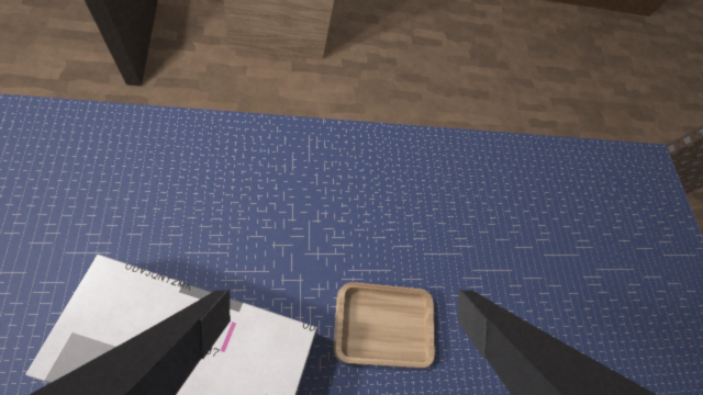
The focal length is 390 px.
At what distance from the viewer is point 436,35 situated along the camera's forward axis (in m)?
1.843

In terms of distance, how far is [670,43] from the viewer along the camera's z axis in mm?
2199

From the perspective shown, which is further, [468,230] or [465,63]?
[465,63]

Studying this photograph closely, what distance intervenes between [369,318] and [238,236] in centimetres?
14.6

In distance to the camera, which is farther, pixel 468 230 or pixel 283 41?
pixel 283 41

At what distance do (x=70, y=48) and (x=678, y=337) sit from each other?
6.061ft

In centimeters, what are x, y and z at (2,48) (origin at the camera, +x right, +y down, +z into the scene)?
(-122.9, -52.5, 137.7)

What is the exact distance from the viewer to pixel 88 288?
11.46 inches

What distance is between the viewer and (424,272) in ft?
1.301

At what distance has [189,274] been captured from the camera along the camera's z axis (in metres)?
0.350

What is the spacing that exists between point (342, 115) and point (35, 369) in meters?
1.381

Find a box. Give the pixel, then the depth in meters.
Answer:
(148, 298), 0.297 meters

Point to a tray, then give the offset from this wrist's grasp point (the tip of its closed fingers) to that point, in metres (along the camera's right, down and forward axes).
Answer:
(383, 326), offset (0.033, 0.079, 0.216)

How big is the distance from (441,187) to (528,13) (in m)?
2.040

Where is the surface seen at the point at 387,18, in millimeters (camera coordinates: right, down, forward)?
(166, -836, 1820)

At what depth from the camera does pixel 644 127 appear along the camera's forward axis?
6.210 feet

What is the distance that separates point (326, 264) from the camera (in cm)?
37.9

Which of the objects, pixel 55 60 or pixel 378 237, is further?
pixel 55 60

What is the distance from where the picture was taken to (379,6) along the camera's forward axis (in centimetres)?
184.0
